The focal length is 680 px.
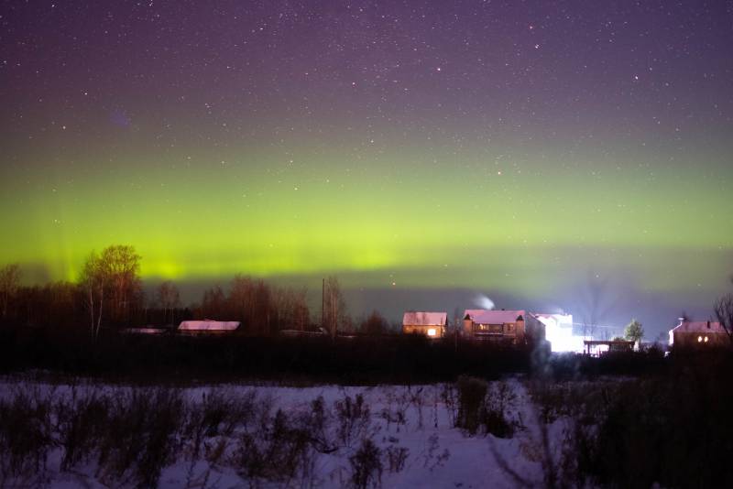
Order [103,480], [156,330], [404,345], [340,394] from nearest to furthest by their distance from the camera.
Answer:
[103,480]
[340,394]
[404,345]
[156,330]

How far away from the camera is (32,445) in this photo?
9.34 meters

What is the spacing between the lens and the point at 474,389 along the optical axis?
48.0 ft

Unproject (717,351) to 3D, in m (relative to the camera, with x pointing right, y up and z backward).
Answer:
(4.58, -1.39, -8.88)

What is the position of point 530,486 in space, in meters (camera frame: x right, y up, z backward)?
(1.63, -2.41, -6.76)

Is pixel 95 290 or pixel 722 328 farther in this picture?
pixel 95 290

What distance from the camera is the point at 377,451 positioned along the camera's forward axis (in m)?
9.80

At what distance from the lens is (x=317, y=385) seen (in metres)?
28.1

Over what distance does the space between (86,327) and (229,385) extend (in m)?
33.3

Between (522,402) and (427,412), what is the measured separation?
282 centimetres

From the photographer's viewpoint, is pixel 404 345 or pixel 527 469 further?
pixel 404 345

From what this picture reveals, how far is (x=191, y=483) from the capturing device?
9.00 metres

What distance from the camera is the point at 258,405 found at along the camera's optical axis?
1509 cm

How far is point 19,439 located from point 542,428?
24.4ft

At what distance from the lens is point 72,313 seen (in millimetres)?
65875

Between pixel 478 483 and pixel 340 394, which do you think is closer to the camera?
pixel 478 483

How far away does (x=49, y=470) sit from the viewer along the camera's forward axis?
9242 mm

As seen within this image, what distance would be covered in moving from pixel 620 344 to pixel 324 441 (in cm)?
5474

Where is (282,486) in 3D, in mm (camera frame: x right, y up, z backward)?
(-1124, -3248, -9125)

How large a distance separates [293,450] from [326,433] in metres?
2.84

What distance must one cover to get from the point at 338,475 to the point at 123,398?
415 centimetres

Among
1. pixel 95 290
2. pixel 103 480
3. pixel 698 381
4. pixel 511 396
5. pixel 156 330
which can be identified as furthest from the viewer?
pixel 95 290

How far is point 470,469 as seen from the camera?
10.5 metres
